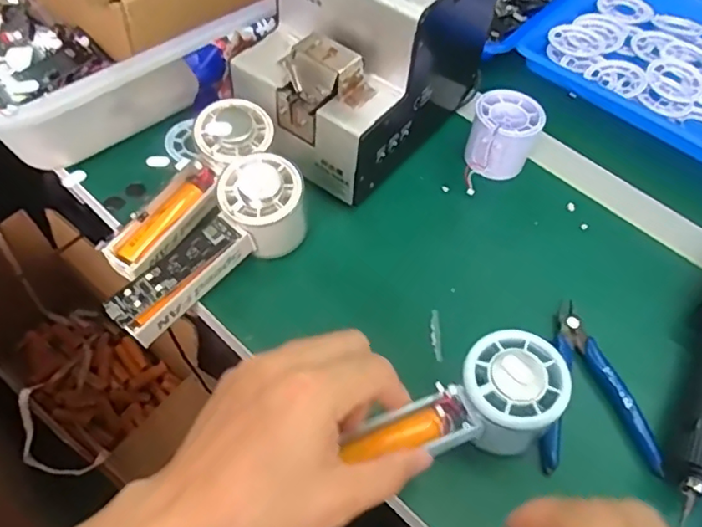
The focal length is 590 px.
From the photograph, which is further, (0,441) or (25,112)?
(0,441)

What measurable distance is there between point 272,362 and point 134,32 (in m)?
0.292

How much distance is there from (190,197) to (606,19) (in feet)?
1.672

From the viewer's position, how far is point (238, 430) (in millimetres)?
277

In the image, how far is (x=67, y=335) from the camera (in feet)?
3.757

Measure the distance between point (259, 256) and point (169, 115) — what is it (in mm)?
164

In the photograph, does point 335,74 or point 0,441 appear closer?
point 335,74

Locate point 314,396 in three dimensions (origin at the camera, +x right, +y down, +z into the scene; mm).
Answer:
(-17, 63, 277)

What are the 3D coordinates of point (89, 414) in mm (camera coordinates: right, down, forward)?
(-469, 271, 1061)

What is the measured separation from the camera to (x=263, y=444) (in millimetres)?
267

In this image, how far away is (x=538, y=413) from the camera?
31.7 cm

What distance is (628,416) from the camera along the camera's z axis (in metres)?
0.375

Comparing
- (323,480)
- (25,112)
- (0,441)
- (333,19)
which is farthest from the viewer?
(0,441)

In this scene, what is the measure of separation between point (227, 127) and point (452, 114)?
8.60 inches

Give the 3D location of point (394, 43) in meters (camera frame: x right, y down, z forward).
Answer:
(0.030, -0.150, 0.405)

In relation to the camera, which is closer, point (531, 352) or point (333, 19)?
point (531, 352)

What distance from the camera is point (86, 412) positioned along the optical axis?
3.481ft

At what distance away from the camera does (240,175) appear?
0.402 metres

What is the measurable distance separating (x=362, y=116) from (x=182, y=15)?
17.2 cm

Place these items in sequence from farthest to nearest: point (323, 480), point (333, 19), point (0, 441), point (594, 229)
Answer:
point (0, 441) → point (594, 229) → point (333, 19) → point (323, 480)

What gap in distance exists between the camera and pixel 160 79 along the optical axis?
1.466 ft

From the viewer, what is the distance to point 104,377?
1.083 meters

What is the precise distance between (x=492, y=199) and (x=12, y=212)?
34.68 inches
